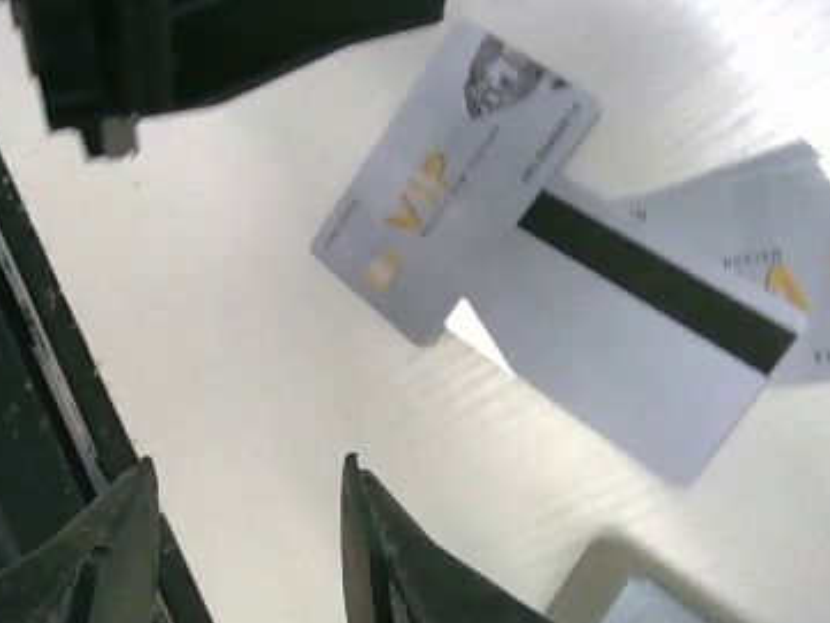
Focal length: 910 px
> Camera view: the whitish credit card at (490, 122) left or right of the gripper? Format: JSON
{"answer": "right"}
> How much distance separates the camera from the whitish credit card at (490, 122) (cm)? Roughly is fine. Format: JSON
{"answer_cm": 26}
